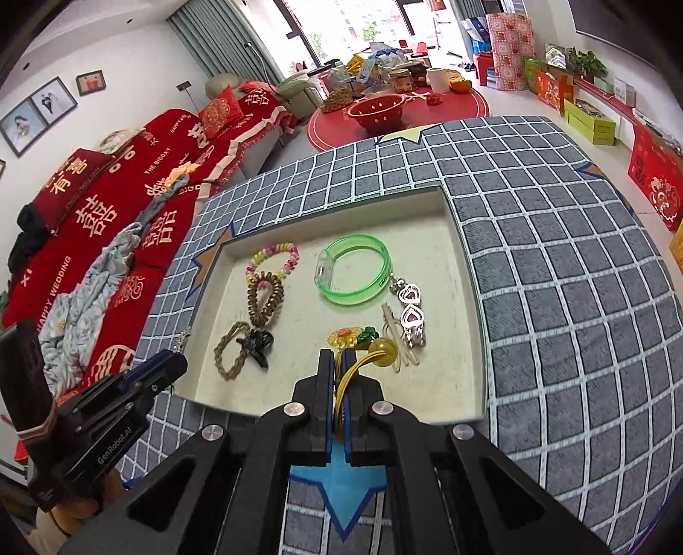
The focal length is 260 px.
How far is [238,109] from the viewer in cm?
164.3

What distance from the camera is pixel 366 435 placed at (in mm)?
72

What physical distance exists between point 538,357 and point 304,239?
0.885 ft

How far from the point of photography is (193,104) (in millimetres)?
2001

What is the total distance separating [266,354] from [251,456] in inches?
7.66

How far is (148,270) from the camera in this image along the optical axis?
84.6 cm

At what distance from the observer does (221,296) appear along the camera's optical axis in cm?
32.5

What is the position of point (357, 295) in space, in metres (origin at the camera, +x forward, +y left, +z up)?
(0.224, -0.020, -0.003)

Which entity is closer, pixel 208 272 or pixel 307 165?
pixel 208 272

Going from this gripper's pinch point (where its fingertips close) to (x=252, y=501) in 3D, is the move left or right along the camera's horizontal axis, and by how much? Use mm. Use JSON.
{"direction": "left", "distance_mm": 19}

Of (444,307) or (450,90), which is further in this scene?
(450,90)

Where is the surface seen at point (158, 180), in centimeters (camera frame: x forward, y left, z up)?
(135.8, 117.9, 74.5)

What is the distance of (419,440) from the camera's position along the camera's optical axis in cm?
6.3

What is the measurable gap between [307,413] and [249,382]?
7.07 inches

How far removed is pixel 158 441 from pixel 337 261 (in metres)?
0.32

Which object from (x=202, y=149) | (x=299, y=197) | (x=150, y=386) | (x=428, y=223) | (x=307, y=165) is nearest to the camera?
(x=150, y=386)

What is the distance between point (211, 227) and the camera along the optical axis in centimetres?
46.8

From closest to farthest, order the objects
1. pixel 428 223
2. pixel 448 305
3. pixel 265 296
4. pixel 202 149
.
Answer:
pixel 448 305 → pixel 428 223 → pixel 265 296 → pixel 202 149

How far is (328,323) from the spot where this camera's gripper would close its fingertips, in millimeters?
107

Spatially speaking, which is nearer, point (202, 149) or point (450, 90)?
point (450, 90)

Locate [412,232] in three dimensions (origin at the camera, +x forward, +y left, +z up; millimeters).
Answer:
(254, -79, 60)

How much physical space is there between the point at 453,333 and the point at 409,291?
0.05 meters

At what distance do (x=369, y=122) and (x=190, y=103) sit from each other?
103.24 inches

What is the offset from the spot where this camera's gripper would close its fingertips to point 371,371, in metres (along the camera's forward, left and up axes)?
(0.068, -0.028, -0.025)

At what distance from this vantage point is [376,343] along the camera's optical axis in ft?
0.38

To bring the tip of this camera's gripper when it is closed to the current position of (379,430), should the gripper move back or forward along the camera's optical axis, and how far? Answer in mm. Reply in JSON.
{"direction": "back", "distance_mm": 56}

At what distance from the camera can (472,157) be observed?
0.28 meters
